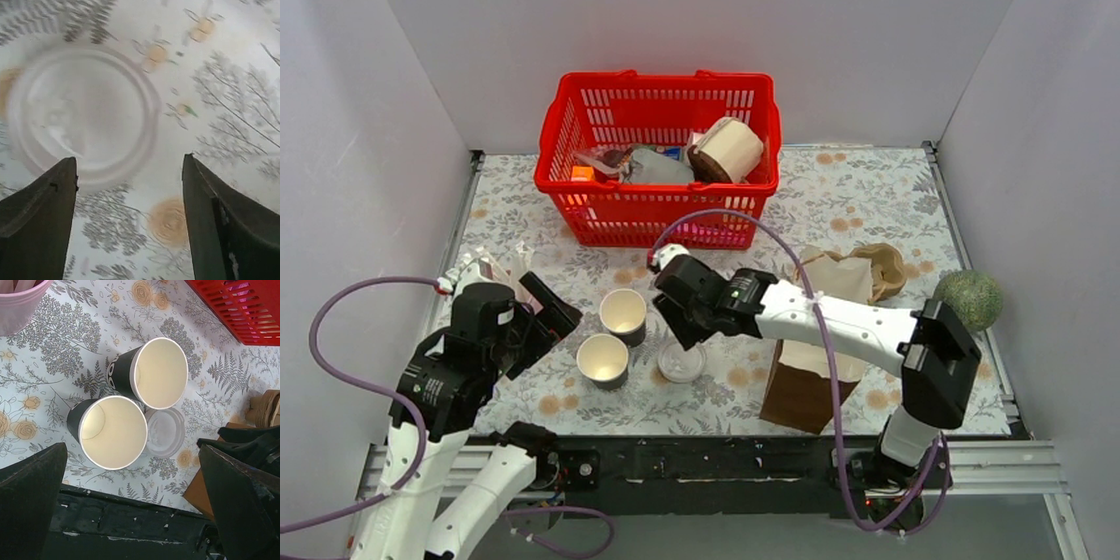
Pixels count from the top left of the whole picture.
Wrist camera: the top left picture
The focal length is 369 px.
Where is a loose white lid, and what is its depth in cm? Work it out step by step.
Pixel: (83, 110)
Endpoints: (13, 85), (154, 147)
Size in pixels = √((154 − 13)² + (147 − 85)²) = 154 px
Physical size ≈ 9.5 cm
Depth = focal length × physical size / size in pixels = 369 × 9.5 / 154 = 22.8 cm
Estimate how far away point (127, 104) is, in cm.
23.4
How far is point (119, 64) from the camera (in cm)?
22.4
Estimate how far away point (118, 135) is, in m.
0.24
